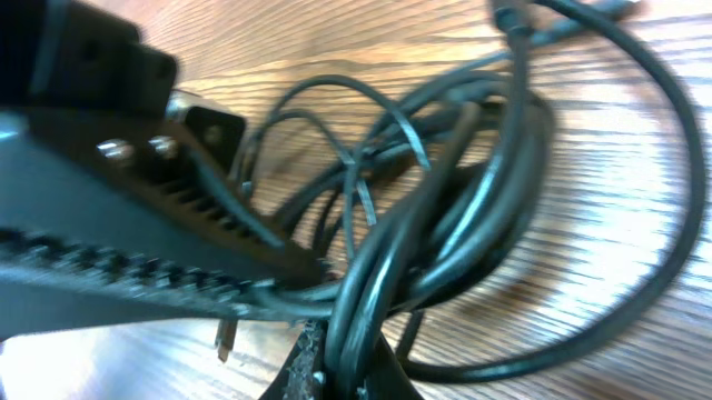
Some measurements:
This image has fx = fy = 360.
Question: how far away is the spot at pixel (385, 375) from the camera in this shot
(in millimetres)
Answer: Somewhere near 62 millimetres.

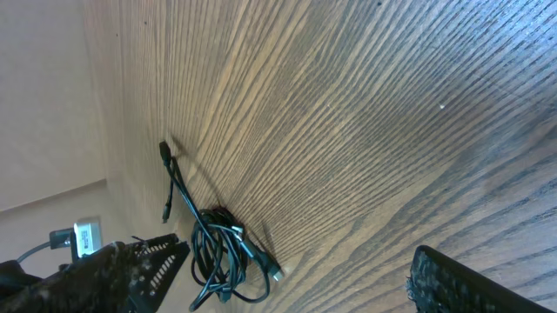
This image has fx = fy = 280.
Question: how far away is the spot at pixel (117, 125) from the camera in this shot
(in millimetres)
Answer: Somewhere near 587 millimetres.

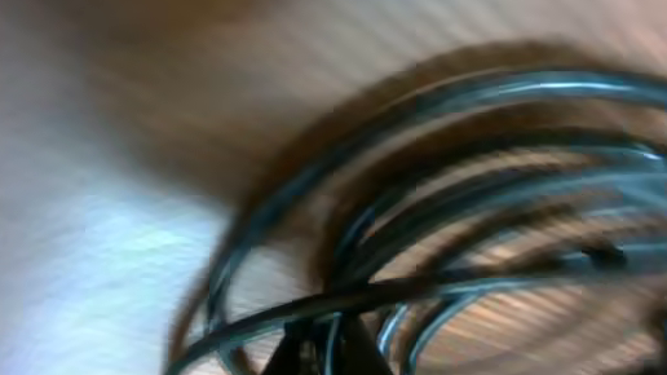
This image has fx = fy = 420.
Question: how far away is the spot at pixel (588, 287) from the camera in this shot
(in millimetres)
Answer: Somewhere near 119 millimetres.

